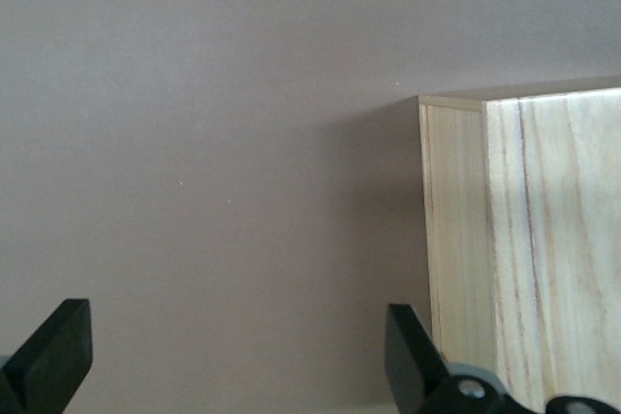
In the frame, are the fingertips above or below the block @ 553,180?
below
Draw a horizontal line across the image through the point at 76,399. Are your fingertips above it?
yes
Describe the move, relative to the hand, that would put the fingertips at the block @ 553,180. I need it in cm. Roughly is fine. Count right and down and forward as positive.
[25, -1, 26]
